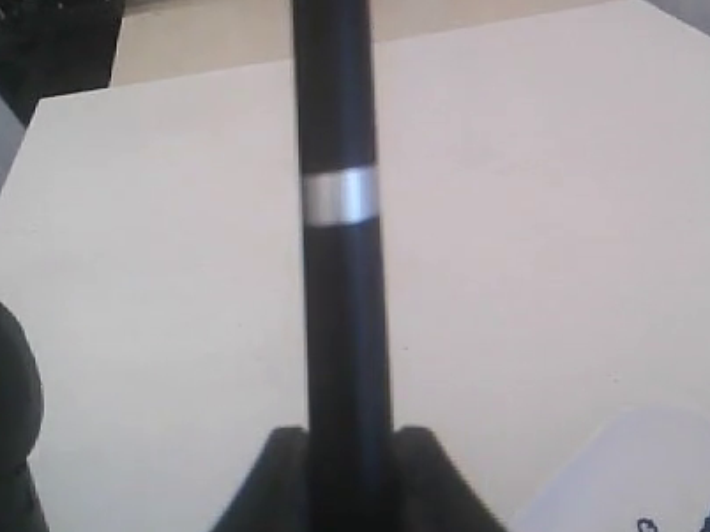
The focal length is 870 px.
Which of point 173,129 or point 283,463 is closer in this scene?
point 283,463

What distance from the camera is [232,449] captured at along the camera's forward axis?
476 mm

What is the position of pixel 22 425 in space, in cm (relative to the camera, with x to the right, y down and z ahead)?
(-9.6, 4.6, 24.9)

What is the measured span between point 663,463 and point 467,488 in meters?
0.367

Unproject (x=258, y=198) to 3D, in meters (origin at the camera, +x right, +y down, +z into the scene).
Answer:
(-0.082, -0.057, 0.739)

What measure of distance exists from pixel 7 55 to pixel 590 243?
119.6 cm

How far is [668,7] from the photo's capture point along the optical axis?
3.778 feet

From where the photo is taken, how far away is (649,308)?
55.0 centimetres

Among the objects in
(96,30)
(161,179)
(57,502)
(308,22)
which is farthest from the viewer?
(96,30)

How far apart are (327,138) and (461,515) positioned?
0.148 ft

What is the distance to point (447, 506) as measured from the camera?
96 mm

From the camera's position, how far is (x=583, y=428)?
46.2cm

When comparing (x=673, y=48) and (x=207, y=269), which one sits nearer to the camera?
(x=207, y=269)

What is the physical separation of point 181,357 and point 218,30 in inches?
29.76

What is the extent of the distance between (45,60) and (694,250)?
1160 mm

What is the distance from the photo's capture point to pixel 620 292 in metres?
0.567

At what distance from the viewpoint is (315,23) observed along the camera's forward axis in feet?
0.339

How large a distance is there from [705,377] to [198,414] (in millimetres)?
287

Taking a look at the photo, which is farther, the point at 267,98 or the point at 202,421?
the point at 267,98

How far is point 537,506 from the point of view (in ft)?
1.364

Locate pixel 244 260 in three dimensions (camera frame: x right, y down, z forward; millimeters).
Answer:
(-83, -4, 652)

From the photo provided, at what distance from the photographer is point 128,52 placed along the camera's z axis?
115.4 cm

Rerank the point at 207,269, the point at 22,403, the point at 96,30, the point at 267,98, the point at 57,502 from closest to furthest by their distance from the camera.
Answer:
the point at 22,403 < the point at 57,502 < the point at 207,269 < the point at 267,98 < the point at 96,30
